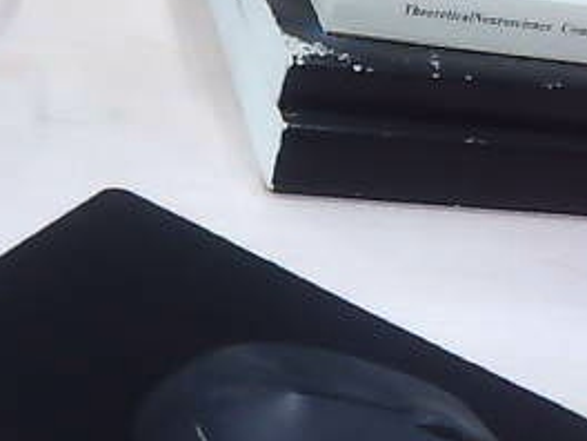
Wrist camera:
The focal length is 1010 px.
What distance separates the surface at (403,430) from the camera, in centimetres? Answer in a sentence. From the viewpoint of this photo, the surface at (403,430) is 24.5 centimetres away.
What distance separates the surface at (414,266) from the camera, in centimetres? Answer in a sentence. From the viewpoint of this photo, the surface at (414,266) is 36.6 centimetres away.
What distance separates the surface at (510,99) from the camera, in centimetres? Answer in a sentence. From the viewpoint of this photo, the surface at (510,99) is 40.0 centimetres away.
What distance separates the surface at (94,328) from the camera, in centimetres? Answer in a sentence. From the viewpoint of this photo, the surface at (94,328) is 29.7 centimetres away.
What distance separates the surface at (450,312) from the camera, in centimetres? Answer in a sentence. From the viewpoint of this photo, the surface at (450,312) is 34.7 centimetres away.
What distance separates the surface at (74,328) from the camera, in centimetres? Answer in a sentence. From the viewpoint of this photo, the surface at (74,328) is 29.5 centimetres away.
